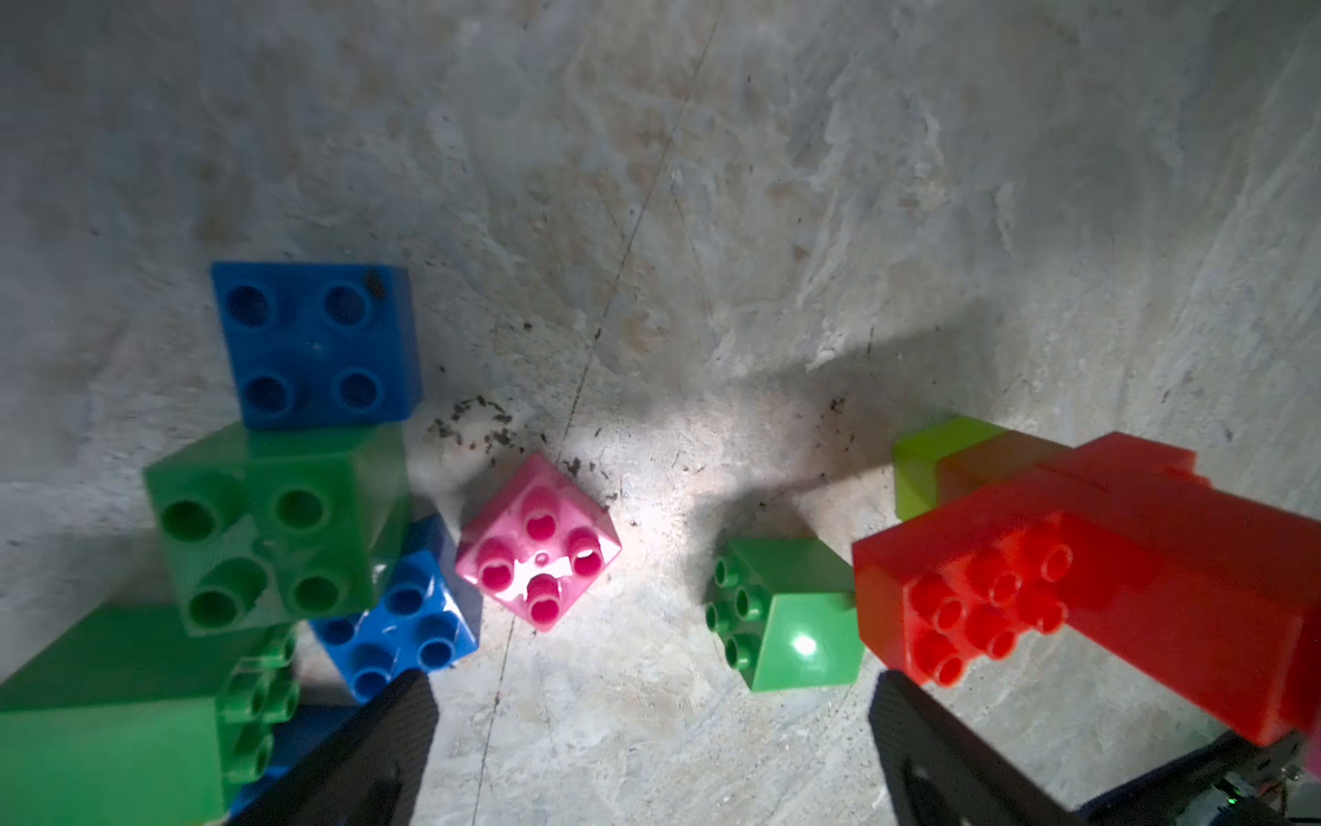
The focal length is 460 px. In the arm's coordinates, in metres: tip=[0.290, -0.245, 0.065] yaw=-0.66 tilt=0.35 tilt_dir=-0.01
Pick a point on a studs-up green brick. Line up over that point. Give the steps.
Studs-up green brick: pixel (781, 612)
Where the gripper would land: (613, 571)
Offset right in the picture ≈ 0.047 m
Offset up in the picture ≈ -0.014 m
Picture right, in the arm's axes = (cos(yaw), sin(yaw)) = (cos(-0.66), sin(-0.66)) = (0.790, -0.613)
Picture up, in the arm's axes = (-sin(yaw), cos(yaw)) = (0.613, 0.790)
Move = offset right × picture right + offset up × picture up = 0.047 × (0.790, -0.613) + (-0.014) × (0.613, 0.790) = (0.029, -0.040) m
Goal = tip + move = (0.290, -0.245) + (0.029, -0.040) = (0.319, -0.285) m
Length of the move = √(0.029² + (-0.040)²) = 0.049 m
Lined up to begin with (within 0.02 m)? 0.049 ≥ 0.02, so no
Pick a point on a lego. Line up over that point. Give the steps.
Lego: pixel (539, 543)
Where the gripper would land: (613, 571)
Offset right in the picture ≈ -0.020 m
Offset up in the picture ≈ 0.015 m
Picture right, in the arm's axes = (cos(yaw), sin(yaw)) = (cos(-0.66), sin(-0.66)) = (0.790, -0.613)
Picture up, in the arm's axes = (-sin(yaw), cos(yaw)) = (0.613, 0.790)
Move = offset right × picture right + offset up × picture up = -0.020 × (0.790, -0.613) + 0.015 × (0.613, 0.790) = (-0.007, 0.024) m
Goal = tip + move = (0.290, -0.245) + (-0.007, 0.024) = (0.283, -0.221) m
Length of the move = √((-0.007)² + 0.024²) = 0.025 m
Lined up to begin with (within 0.02 m)? 0.025 ≥ 0.02, so no
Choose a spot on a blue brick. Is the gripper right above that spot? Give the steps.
Blue brick: pixel (318, 322)
Where the gripper would land: (613, 571)
Offset right in the picture ≈ -0.061 m
Offset up in the picture ≈ 0.068 m
Picture right, in the arm's axes = (cos(yaw), sin(yaw)) = (cos(-0.66), sin(-0.66)) = (0.790, -0.613)
Picture up, in the arm's axes = (-sin(yaw), cos(yaw)) = (0.613, 0.790)
Move = offset right × picture right + offset up × picture up = -0.061 × (0.790, -0.613) + 0.068 × (0.613, 0.790) = (-0.007, 0.091) m
Goal = tip + move = (0.290, -0.245) + (-0.007, 0.091) = (0.283, -0.154) m
Length of the move = √((-0.007)² + 0.091²) = 0.091 m
Lined up (within 0.02 m)? 0.091 ≥ 0.02, so no
